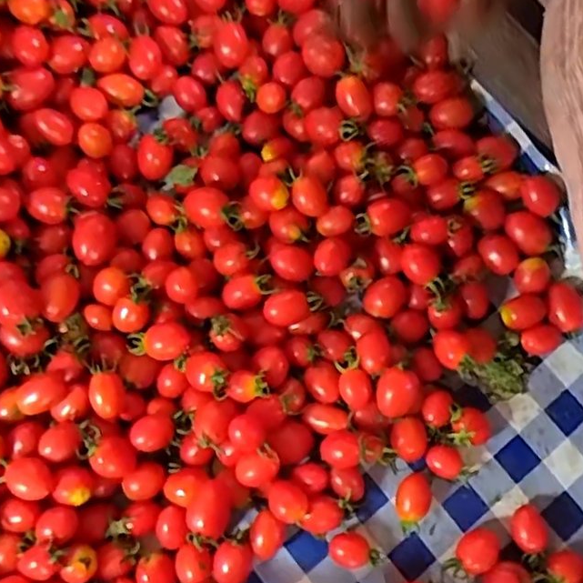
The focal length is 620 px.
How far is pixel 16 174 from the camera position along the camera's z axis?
43.9cm

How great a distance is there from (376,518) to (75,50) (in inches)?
15.31

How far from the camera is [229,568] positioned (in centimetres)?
38.9

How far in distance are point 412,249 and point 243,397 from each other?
15.3 centimetres

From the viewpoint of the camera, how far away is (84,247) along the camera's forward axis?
429mm

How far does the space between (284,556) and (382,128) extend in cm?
30.1

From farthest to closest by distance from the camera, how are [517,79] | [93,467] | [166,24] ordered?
[166,24]
[517,79]
[93,467]

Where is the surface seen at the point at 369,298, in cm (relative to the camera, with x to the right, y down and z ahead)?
(5.4, 0.5, 42.9)

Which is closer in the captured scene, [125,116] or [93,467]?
[93,467]

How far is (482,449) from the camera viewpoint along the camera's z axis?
42.2 centimetres

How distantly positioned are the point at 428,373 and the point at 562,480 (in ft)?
0.392

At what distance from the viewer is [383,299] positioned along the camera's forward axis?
426 mm

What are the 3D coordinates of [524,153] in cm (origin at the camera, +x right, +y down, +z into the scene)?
(17.2, -10.2, 45.4)

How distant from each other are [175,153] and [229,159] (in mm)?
44

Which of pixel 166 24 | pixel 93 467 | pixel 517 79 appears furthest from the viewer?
pixel 166 24

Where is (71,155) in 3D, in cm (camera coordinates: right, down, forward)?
(-15.8, -9.8, 45.2)

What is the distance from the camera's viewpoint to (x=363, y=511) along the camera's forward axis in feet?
1.355

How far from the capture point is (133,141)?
473 millimetres

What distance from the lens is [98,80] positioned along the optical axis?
0.462m

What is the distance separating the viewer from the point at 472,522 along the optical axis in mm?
411

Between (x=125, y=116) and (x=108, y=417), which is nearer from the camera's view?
(x=108, y=417)

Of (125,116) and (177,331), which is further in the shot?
(125,116)

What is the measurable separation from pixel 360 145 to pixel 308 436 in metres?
0.203
